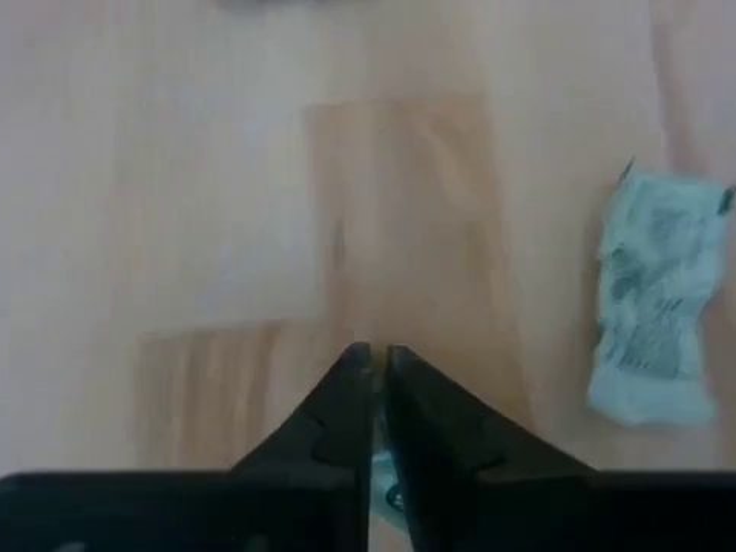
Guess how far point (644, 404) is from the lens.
Point (644, 404) sits about 4.5 inches away.
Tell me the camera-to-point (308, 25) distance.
About 4.4 inches.
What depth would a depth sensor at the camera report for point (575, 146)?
It's roughly 4.7 inches from the lens.
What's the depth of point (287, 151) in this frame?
About 4.3 inches.
